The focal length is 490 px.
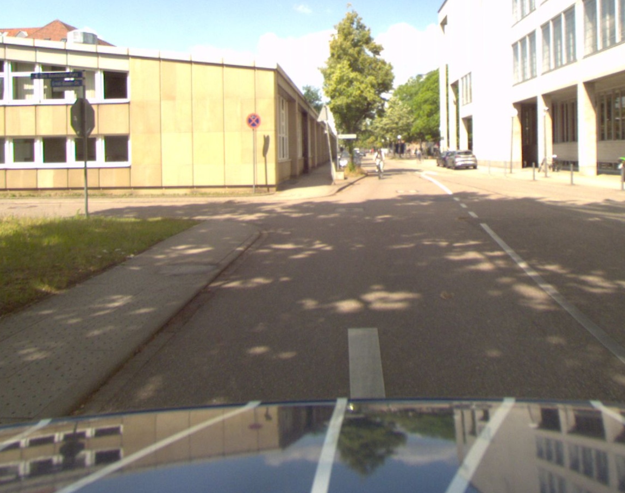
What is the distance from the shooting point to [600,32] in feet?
67.9

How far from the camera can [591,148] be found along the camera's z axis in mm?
23361

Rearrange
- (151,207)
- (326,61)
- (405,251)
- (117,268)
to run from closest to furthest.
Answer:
1. (117,268)
2. (405,251)
3. (151,207)
4. (326,61)

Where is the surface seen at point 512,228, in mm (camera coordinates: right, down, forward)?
(4093, -356, 9903)

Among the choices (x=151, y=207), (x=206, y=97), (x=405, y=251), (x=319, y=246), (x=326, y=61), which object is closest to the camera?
(x=405, y=251)

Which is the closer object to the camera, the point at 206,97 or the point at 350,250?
the point at 350,250

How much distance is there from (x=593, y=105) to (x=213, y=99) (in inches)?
722

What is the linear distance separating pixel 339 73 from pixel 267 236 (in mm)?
19361

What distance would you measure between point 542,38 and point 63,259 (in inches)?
1146

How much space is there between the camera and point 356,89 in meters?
28.4

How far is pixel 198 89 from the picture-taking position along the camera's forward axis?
18.6 meters

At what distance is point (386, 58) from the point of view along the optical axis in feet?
110

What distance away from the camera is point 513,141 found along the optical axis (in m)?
28.7

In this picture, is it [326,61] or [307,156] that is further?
[307,156]

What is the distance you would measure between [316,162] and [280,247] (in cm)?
3332

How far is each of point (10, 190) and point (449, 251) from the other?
18484 millimetres

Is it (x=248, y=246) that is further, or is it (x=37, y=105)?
(x=37, y=105)

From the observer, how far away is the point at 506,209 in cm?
1308

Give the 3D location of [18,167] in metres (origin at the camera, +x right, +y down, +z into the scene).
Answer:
(-11.46, -3.18, 19.97)

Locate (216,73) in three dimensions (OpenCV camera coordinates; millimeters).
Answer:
(-3649, -6630, 18439)

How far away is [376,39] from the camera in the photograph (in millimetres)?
32162

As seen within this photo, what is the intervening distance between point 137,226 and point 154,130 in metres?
8.67

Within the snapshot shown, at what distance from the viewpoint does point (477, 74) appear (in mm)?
42182
